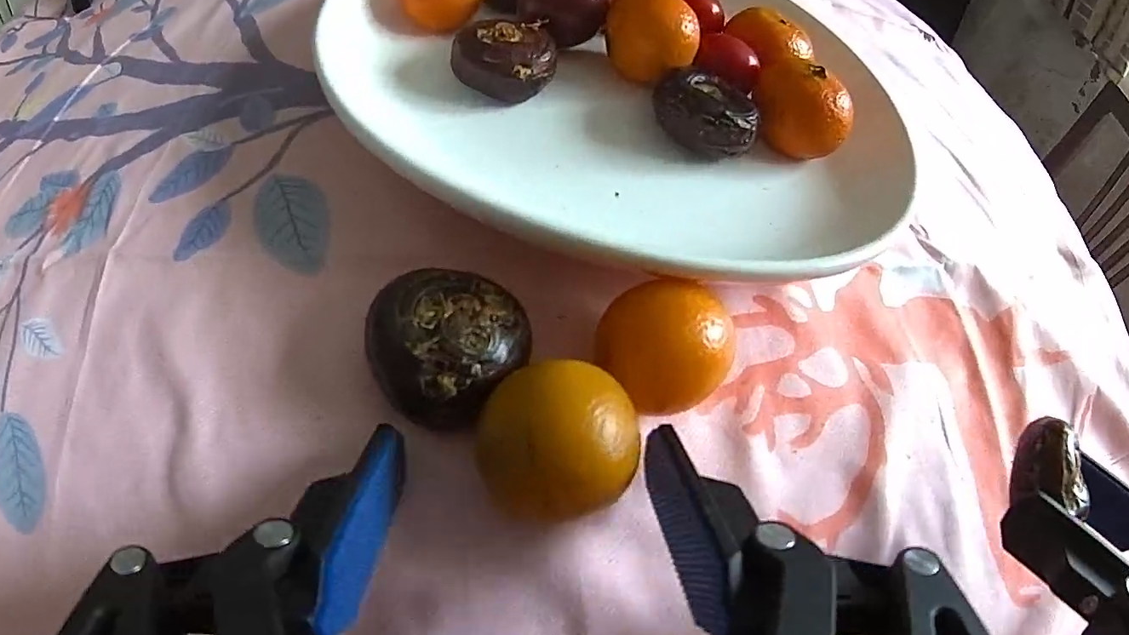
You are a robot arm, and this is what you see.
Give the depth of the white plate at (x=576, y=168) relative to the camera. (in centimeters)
17.3 centimeters

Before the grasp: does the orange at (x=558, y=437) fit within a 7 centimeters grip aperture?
yes

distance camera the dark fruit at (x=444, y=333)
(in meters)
0.119 meters

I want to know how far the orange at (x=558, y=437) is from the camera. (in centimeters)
10.0 centimeters

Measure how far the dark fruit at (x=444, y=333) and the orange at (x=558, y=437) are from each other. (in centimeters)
3.6 centimeters

